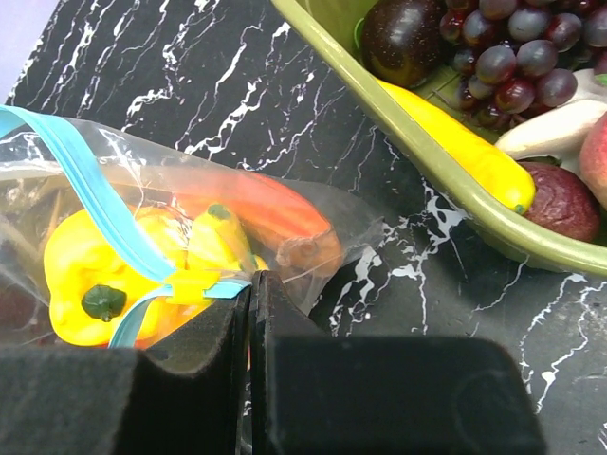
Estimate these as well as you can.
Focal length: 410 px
Operator: At what distance from the camera does the point at (202, 282) appear?
Robot: 130 millimeters
Operator: At what distance from the camera does the point at (514, 291) appear?
Robot: 291 millimeters
Operator: At what distance from the camera does the point at (4, 425) appear?
Robot: 28 millimeters
Operator: At what distance from the camera does the point at (87, 53) appear?
Robot: 515 millimeters
Operator: At what distance from the camera does the point at (491, 108) appear?
Robot: 264 millimeters
